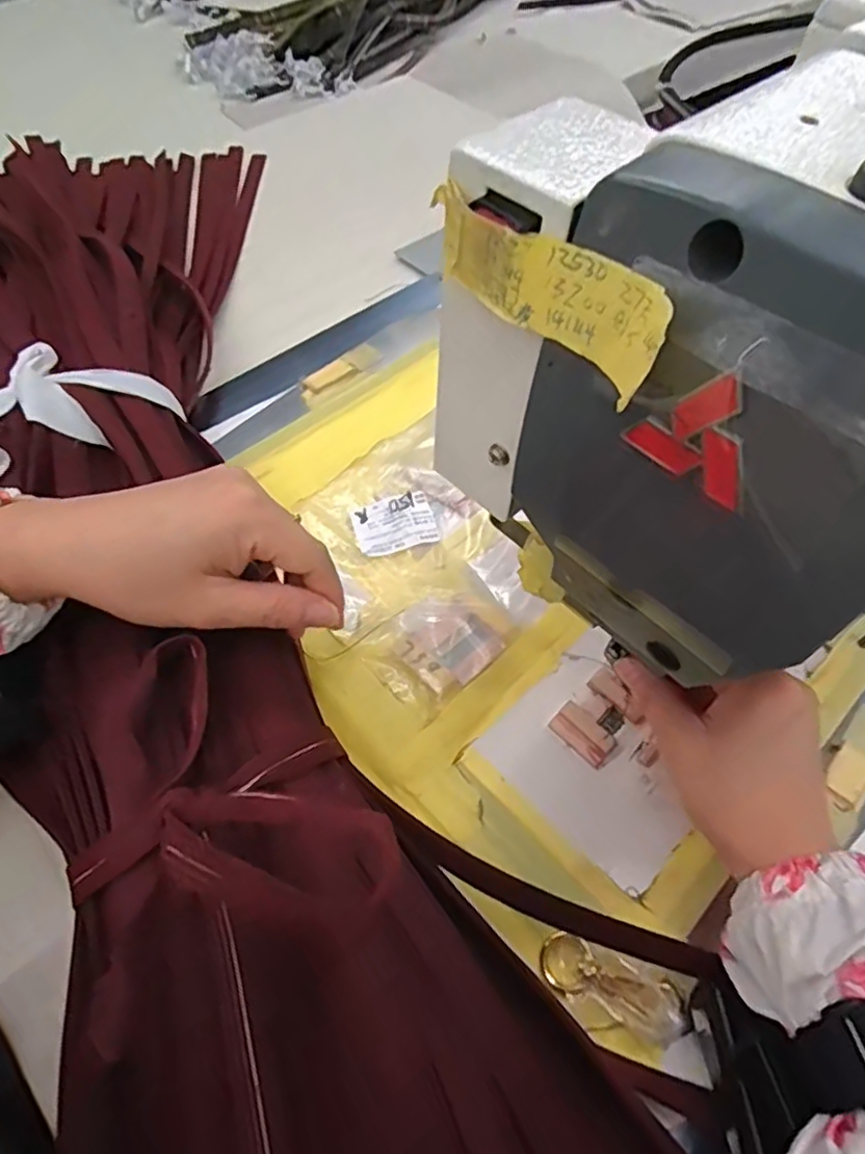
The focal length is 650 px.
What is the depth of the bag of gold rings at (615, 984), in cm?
26.5
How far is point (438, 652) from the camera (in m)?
0.350
